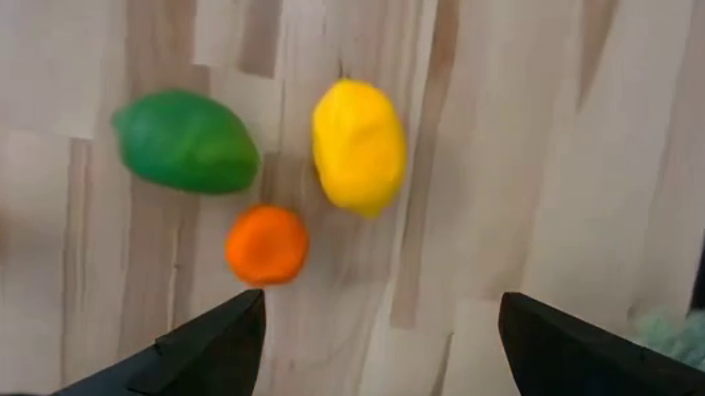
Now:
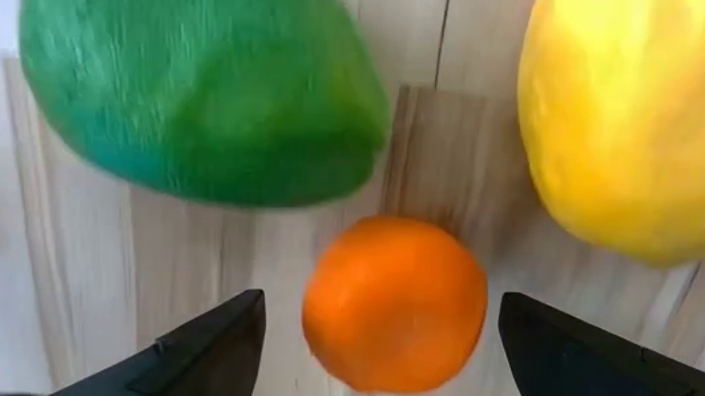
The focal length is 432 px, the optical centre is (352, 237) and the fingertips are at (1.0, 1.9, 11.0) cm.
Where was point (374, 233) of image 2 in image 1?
[257, 206]
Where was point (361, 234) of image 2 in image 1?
[252, 208]
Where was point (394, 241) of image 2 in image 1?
[265, 213]
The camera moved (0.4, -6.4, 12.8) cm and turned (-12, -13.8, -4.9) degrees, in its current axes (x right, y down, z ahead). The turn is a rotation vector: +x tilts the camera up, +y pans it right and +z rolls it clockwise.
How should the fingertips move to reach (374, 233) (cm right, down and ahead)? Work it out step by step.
Same point in image 1: (257, 206)
Lens distortion: small
Without the rotation = (257, 206) rotated by (12, 13.8, 4.9) degrees = (368, 110)
Shift in y = 110 - 233 = -123 px
Pixels from centre = 110 - 237 = -127 px
Depth = (focal length * move down - pixels from centre * move ahead) / shift = (432 * (-6.4) - (-127) * 12.8) / (-123) = (-2764.8 - (-1625.6)) / (-123) = -1139.2 / (-123) = 9.3 cm
Right of the camera = (x - centre x) * depth / focal length = (374 - 352) * 9.3 / 432 = 0.5 cm
Down from the camera = (y - centre y) * depth / focal length = (233 - 237) * 9.3 / 432 = -0.1 cm
Offset = (right, down, depth) - fingertips = (0.5, -0.1, 9.3) - (1.0, 1.9, 11.0) = (-0.5, -2.0, -1.7) cm
Between the fingers? no
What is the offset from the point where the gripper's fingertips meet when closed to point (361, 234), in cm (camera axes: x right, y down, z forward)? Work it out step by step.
Same point in image 1: (252, 208)
Lens distortion: small
Without the rotation = (252, 208) rotated by (12, 13.8, 4.9) degrees = (363, 112)
Shift in y = 112 - 234 = -122 px
Pixels from centre = 112 - 237 = -125 px
Depth = (focal length * move down - pixels from centre * move ahead) / shift = (432 * (-6.4) - (-125) * 12.8) / (-122) = (-2764.8 - (-1600)) / (-122) = -1164.8 / (-122) = 9.5 cm
Right of the camera = (x - centre x) * depth / focal length = (361 - 352) * 9.5 / 432 = 0.2 cm
Down from the camera = (y - centre y) * depth / focal length = (234 - 237) * 9.5 / 432 = -0.1 cm
Offset = (right, down, depth) - fingertips = (0.2, -0.1, 9.5) - (1.0, 1.9, 11.0) = (-0.8, -2.0, -1.5) cm
Between the fingers? no
